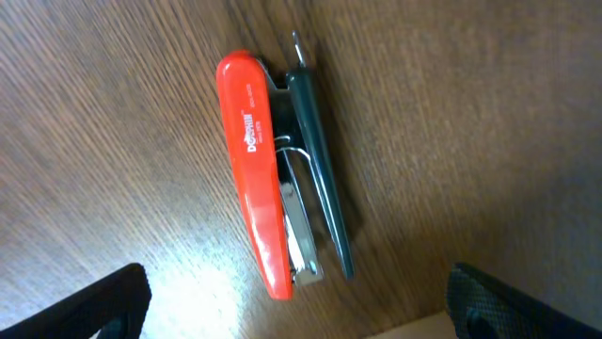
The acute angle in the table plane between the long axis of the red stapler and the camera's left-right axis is 76°.
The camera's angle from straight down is 24°.
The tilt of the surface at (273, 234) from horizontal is 8°.
